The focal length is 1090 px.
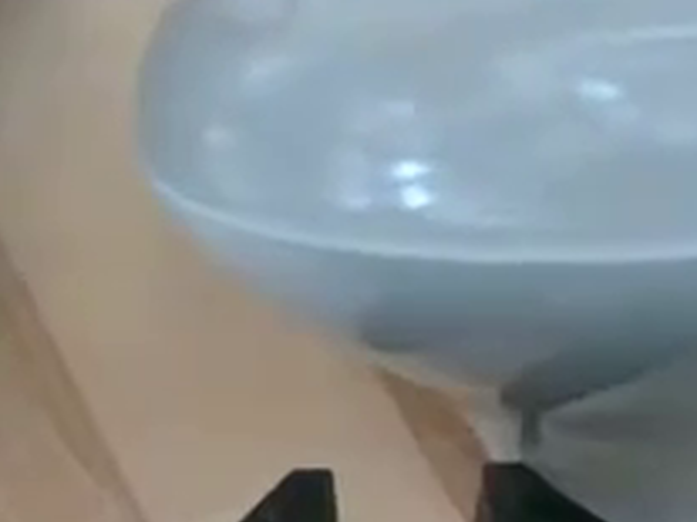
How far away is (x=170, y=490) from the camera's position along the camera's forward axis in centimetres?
15.6

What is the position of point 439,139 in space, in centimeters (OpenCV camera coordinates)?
(0.8, -1.0, 9.5)

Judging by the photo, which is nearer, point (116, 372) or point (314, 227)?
point (314, 227)

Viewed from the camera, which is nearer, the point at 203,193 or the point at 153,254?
the point at 203,193

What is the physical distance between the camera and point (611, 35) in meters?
0.094

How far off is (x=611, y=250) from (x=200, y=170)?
0.038 metres

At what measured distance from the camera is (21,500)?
6.09 inches

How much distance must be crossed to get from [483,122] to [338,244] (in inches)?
0.63

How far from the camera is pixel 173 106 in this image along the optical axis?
10.5 centimetres

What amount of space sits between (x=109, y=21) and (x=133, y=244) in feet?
0.098

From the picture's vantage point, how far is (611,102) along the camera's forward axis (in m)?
0.093

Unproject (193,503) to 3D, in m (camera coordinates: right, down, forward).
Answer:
(-0.023, 0.035, 0.156)

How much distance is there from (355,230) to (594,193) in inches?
0.79

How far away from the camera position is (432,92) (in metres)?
0.096

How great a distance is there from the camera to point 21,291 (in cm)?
15.0

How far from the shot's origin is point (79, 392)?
6.02 inches

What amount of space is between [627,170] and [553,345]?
1.6 cm

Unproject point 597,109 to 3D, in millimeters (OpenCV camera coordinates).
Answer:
(21, -13, 93)

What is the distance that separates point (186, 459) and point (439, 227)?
77 mm

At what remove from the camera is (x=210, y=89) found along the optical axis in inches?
4.05
